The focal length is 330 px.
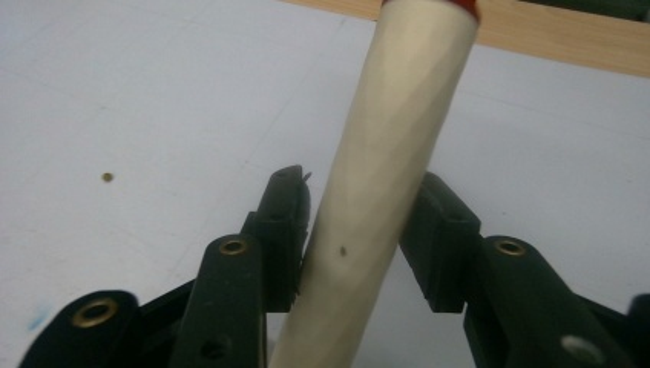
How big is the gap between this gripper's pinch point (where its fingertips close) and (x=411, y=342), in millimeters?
76

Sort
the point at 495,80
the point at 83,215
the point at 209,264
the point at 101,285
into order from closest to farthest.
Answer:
the point at 209,264 < the point at 101,285 < the point at 83,215 < the point at 495,80

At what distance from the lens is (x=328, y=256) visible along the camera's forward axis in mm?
83

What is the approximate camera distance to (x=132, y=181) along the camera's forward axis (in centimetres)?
19.7

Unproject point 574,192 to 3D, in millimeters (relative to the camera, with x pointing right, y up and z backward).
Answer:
(131, -5, -174)

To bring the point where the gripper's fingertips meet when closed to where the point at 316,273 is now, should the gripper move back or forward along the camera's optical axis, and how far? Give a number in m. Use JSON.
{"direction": "back", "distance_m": 0.028}

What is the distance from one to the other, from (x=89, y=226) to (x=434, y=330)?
0.187 meters

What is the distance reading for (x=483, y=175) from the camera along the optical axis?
7.21 inches

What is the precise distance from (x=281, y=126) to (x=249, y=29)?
0.106m

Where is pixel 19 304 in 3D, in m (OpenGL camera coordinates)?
(-0.151, -0.060, -0.164)

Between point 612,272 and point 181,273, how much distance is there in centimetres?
20.5

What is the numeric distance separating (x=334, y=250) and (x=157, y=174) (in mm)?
157

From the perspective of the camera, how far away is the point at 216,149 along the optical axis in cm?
20.5

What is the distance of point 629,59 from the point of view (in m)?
0.245

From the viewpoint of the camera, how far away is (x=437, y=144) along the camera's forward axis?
196mm

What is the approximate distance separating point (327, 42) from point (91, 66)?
0.182 meters

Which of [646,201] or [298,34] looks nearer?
[646,201]

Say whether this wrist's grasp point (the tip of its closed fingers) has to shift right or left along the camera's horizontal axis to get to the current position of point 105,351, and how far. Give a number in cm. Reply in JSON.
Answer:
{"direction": "left", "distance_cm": 4.1}

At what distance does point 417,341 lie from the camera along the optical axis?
0.473ft

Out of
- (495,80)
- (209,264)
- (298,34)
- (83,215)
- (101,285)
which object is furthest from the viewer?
(298,34)

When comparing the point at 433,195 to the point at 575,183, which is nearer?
the point at 433,195

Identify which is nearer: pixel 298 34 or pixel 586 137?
pixel 586 137

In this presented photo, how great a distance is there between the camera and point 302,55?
243 mm

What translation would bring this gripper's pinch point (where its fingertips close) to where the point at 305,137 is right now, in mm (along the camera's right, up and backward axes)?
(-20, 35, -93)

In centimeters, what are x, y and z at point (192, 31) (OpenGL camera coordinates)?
(-10.7, 12.3, -26.8)

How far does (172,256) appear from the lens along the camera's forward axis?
17.2cm

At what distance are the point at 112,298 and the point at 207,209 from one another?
12.9cm
